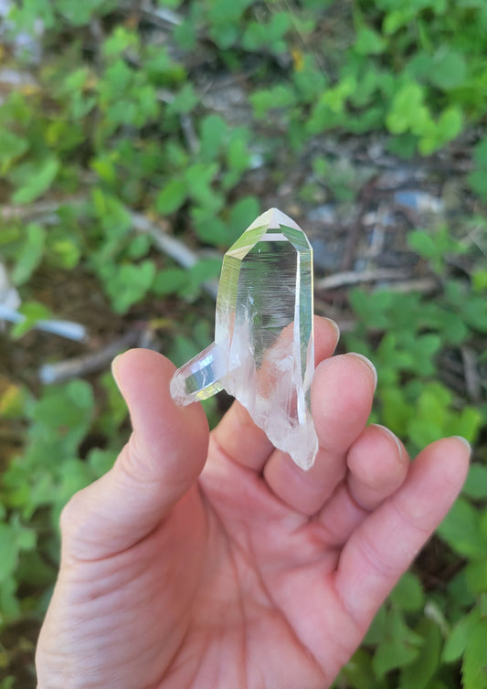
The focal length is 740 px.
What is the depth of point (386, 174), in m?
0.600
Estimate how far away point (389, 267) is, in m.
0.584
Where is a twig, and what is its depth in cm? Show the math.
Pixel: (87, 360)
Edge pixels: (40, 380), (140, 337)
Size in pixels = sqrt((140 - 40)^2 + (380 - 337)^2) = 109 px
Physical size: about 8.5 cm
Distance from the camera = focal length * physical size / size in pixels = 740 * 8.5 / 109 = 57.7 cm
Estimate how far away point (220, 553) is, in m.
0.403
